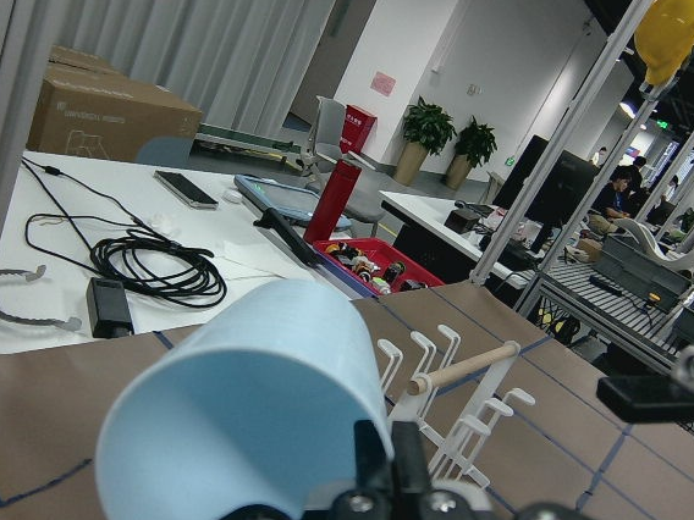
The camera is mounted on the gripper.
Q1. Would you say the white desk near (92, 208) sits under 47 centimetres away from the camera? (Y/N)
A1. N

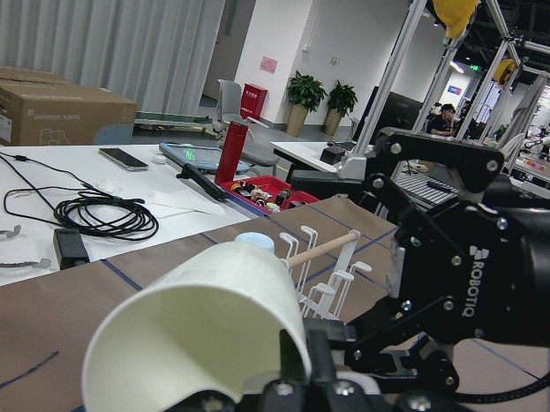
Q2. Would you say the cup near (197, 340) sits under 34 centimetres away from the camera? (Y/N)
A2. Y

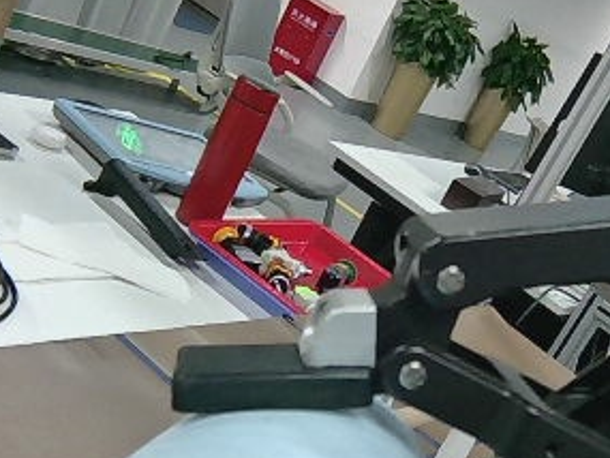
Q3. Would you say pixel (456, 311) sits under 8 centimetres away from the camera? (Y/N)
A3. N

